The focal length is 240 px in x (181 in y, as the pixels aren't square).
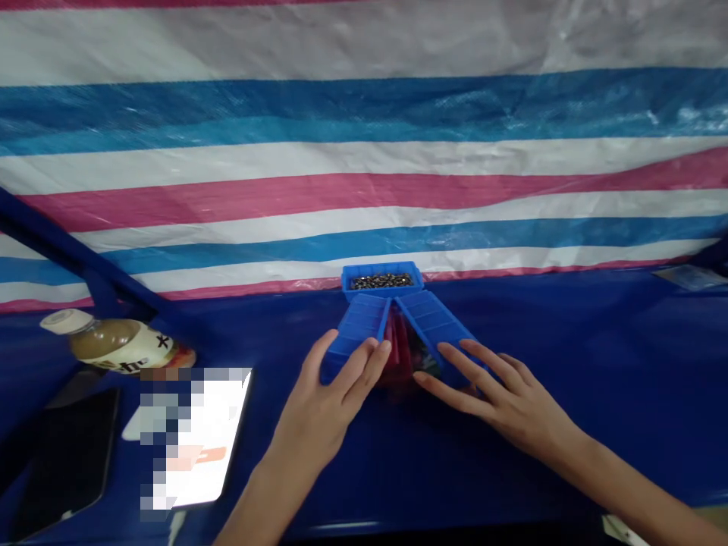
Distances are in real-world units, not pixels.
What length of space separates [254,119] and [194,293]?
1.338 feet

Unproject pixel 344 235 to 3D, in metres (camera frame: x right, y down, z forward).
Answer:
(-0.036, -0.093, 0.452)

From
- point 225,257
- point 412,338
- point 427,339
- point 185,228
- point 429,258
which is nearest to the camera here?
point 427,339

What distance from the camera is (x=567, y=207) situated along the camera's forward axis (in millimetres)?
427

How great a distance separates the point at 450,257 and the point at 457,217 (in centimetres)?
10.8

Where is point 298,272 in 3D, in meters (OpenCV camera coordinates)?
(-0.135, -0.002, 0.497)

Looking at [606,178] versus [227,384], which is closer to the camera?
[606,178]

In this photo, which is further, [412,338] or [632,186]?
[632,186]

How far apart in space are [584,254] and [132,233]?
2.696 feet

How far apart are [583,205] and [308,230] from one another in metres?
0.49

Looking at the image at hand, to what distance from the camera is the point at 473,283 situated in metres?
0.51

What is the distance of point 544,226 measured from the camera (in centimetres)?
45.1

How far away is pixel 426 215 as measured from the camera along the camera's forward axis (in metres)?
0.43

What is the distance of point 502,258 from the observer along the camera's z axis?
1.648 feet

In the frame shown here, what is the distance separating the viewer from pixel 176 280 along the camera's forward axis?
470 millimetres

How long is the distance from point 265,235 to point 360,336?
286 mm

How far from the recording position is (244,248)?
17.23 inches

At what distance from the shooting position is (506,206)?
433 millimetres

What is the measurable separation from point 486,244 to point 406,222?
0.597 ft

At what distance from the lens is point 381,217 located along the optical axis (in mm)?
430

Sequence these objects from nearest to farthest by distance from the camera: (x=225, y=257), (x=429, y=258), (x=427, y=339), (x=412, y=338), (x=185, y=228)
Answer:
(x=427, y=339) → (x=412, y=338) → (x=185, y=228) → (x=225, y=257) → (x=429, y=258)

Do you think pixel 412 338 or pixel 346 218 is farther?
pixel 346 218

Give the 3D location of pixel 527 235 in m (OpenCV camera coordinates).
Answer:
(0.325, -0.098, 0.469)
